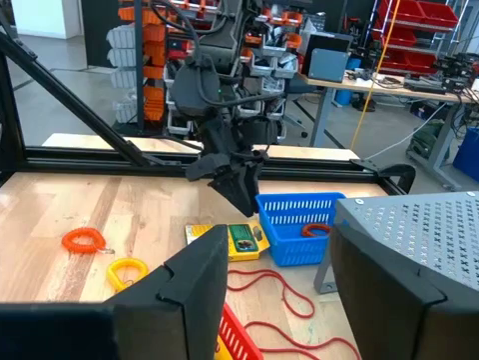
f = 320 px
1. In the wrist camera, up or down from the end effector centerline, how far is the red basket located at column 239, row 344? Use inches. Leave out the unit. Positive means up.
-7.0
2. How far away from the fingertips is the blue basket located at column 288, row 210? Use inches. Leave out the unit.
16.4
3. What is the depth gap between the gripper fingertips and the red basket located at column 239, row 344, along the approach direction only? Use inches. Leave out the unit.
4.7
4. Left or right: where is the red basket located at column 239, row 344 relative to the jaws?
left
